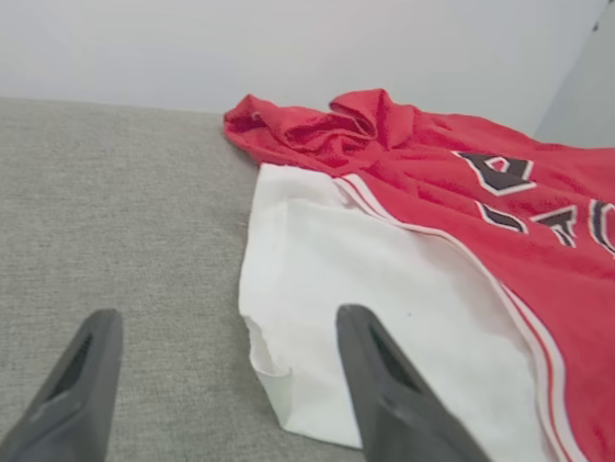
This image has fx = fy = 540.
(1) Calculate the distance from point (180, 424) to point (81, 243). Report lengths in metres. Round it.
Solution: About 0.10m.
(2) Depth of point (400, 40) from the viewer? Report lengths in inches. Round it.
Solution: The depth is 25in.
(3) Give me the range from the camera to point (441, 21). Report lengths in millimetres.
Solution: 640mm, roughly.
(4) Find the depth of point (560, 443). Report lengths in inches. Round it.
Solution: Roughly 8in from the viewpoint.
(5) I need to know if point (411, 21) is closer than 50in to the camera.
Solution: Yes.
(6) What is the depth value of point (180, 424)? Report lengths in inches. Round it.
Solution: Roughly 7in.
